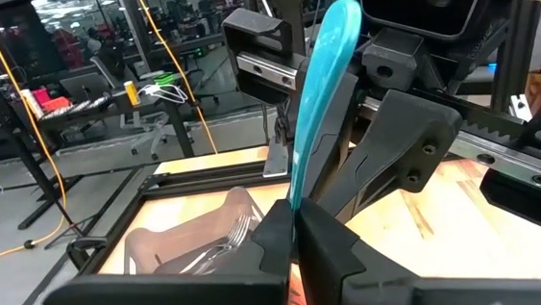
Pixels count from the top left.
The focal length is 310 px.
Estimate, in the real 3D scene, the distance from the surface at (457, 192) to the surface at (434, 56). Measure in m.
=> Roughly 0.45m.
Which is further off, the surface at (80, 159) or the surface at (507, 165)?
=> The surface at (80, 159) is the more distant one.
Give me the depth of the surface at (47, 279). Measure in m.
=> Looks like 1.79m.
How far off is the surface at (457, 192) from whoever took this picture in m?
=> Approximately 0.51m.
Work out how far the surface at (103, 155) is from the surface at (47, 279). Measure in m.
=> About 1.72m, straight-line.
Need depth of the surface at (434, 56) from the camera. Measure in m.
=> Its depth is about 0.14m.
